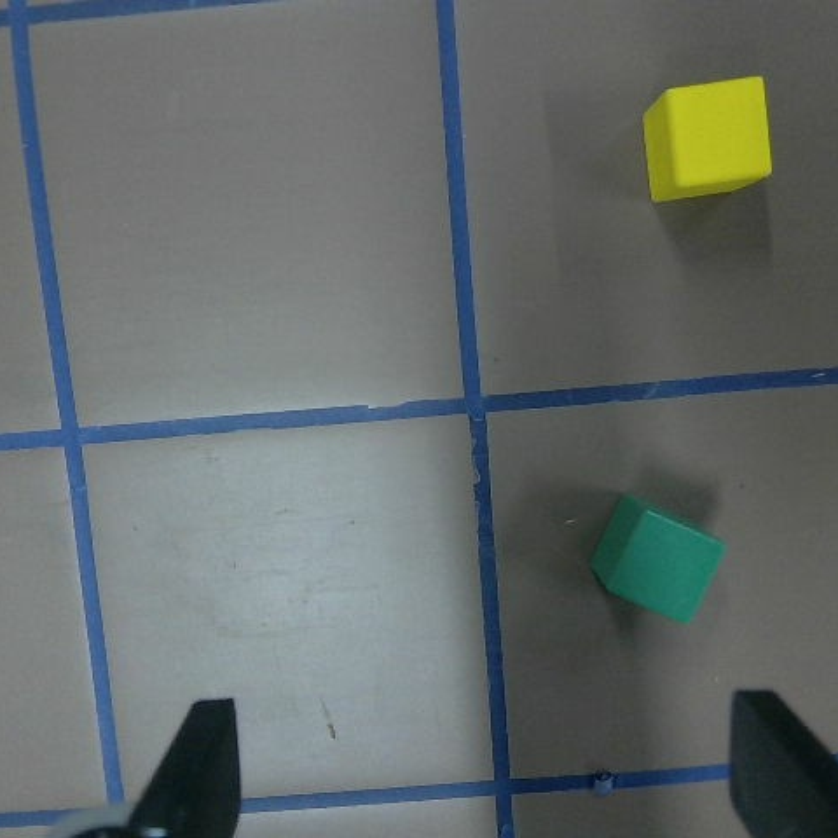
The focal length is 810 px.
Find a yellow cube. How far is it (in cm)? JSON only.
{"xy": [707, 138], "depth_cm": 41.3}
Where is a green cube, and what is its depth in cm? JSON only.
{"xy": [652, 557], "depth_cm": 43.5}
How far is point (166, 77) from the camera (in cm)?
45.8
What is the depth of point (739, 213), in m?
0.464
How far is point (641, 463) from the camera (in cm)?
48.1
